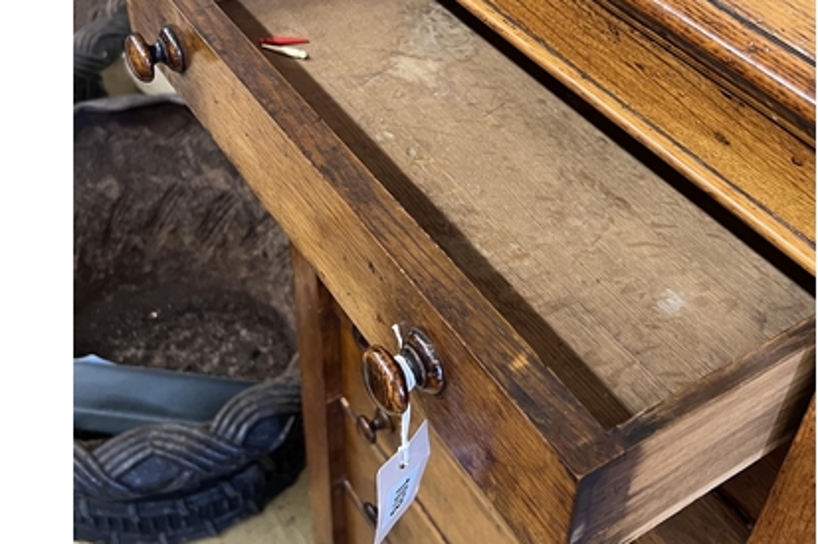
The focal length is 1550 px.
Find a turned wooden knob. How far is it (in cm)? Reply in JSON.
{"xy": [395, 376], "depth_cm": 61.5}
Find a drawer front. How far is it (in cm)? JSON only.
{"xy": [438, 285], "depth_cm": 60.4}
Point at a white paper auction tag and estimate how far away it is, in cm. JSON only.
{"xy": [399, 481], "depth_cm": 68.4}
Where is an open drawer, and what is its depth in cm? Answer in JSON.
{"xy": [480, 224], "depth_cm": 71.2}
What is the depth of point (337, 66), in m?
0.82
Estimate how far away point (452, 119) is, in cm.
78.1
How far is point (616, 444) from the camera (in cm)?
55.2
